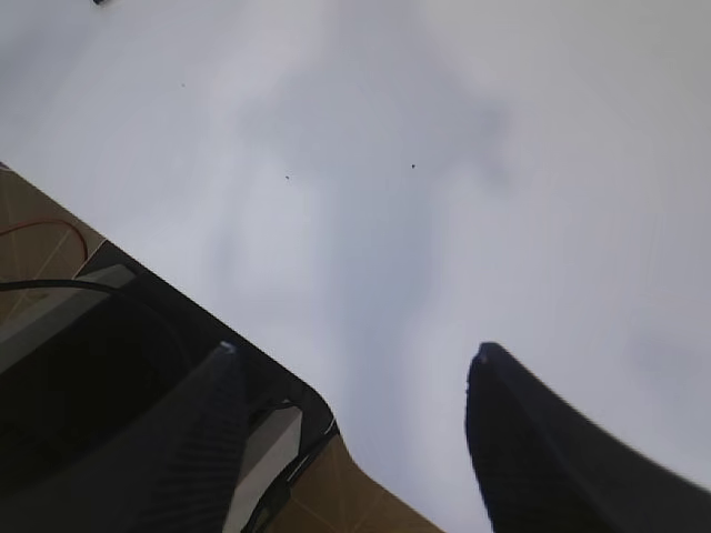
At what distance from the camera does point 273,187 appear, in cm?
Along the camera's viewing axis, point 273,187 is 36.2 cm out.

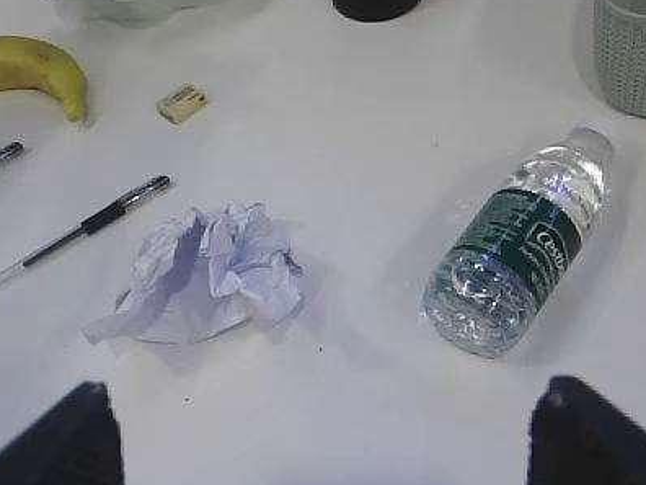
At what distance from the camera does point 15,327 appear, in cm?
Along the camera's viewing axis, point 15,327 is 51.9 cm out.

